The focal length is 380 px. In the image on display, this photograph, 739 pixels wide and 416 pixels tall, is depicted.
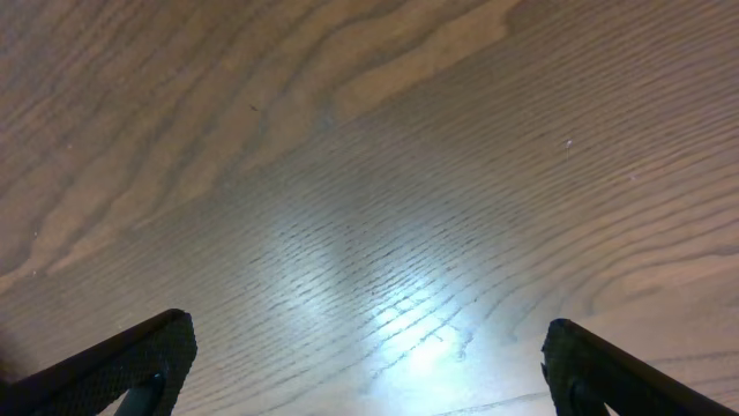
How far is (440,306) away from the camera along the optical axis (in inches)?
9.52

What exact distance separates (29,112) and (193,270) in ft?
0.43

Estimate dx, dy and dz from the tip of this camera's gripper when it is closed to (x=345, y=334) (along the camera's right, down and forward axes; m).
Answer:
(-0.014, 0.052, 0.159)

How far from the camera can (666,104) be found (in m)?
0.19

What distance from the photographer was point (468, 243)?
0.23 m

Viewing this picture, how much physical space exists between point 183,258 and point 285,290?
70mm

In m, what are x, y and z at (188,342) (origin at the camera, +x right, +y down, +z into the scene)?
(-0.047, 0.036, 0.098)

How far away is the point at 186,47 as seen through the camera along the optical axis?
19.9 cm

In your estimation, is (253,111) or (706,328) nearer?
(253,111)

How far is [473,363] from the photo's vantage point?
25.5 centimetres

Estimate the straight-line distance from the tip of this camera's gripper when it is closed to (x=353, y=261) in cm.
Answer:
14.1

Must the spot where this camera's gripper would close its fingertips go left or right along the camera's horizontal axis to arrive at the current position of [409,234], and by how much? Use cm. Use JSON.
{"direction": "right", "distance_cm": 2.6}

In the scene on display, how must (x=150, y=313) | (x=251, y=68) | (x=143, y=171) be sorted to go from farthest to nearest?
(x=150, y=313), (x=143, y=171), (x=251, y=68)

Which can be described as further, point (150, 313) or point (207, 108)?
point (150, 313)

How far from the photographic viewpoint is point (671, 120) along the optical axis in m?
0.20

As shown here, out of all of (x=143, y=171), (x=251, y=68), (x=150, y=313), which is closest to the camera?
(x=251, y=68)

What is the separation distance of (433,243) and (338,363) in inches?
4.40

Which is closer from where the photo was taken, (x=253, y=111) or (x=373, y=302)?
(x=253, y=111)

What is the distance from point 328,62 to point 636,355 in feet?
0.88

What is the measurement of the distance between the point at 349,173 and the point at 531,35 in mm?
119

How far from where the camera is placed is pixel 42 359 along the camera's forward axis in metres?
0.28

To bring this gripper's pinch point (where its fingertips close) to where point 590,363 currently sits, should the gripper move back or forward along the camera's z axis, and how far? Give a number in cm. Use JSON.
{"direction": "back", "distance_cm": 1.8}

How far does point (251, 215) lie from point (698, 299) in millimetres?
280

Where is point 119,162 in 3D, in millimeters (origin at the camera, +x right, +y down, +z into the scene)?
(-148, -26, 223)

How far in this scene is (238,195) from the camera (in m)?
0.23

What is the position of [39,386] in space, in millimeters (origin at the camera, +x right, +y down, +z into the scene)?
(-52, 29, 59)

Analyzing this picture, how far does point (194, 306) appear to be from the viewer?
0.834 feet
